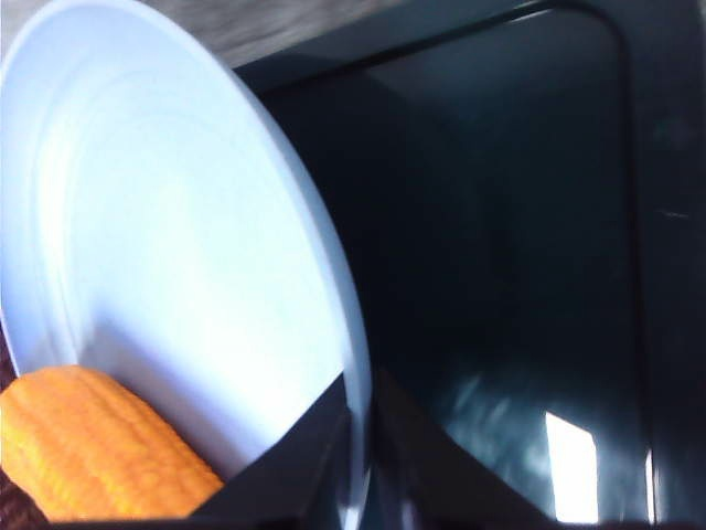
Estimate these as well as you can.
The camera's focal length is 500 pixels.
- Could you estimate how far the plate at x=167, y=254 is from the camera in cm?
- About 17.6 cm.
- The tray at x=519, y=254 or the cob at x=100, y=453: which one is farther away from the camera?
- The cob.
- Tell me how far into the scene the surface at x=263, y=371 sits, measured from the camera. I need it in cm.
- About 15.3 cm.
